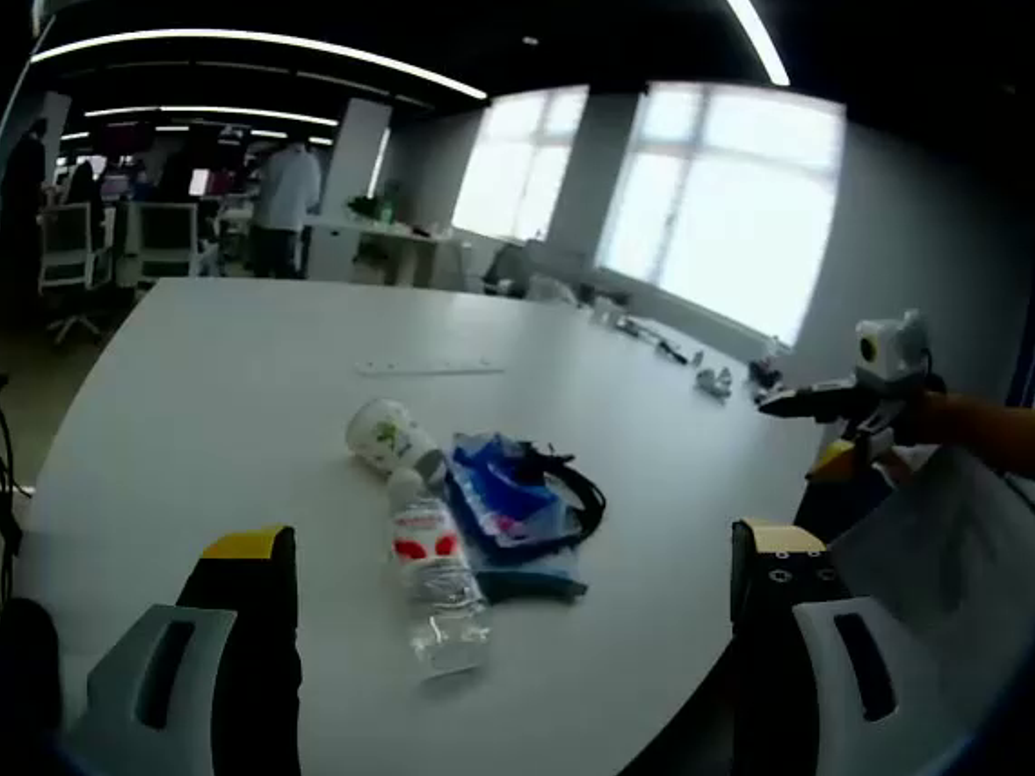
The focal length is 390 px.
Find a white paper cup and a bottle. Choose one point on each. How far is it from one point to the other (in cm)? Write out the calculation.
White paper cup: pixel (385, 436), depth ≈ 35.1 cm
Bottle: pixel (446, 601), depth ≈ 20.9 cm
Offset across the image ≈ 11.2 cm
Depth offset = 35.1 - 20.9 = 14.2 cm
Straight-line distance = √(offset across the image² + depth offset²) = √(11.2² + 14.2²) = 18.1 cm
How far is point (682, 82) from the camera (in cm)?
222.0
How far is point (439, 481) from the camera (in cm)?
38.8
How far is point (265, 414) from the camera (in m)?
0.395
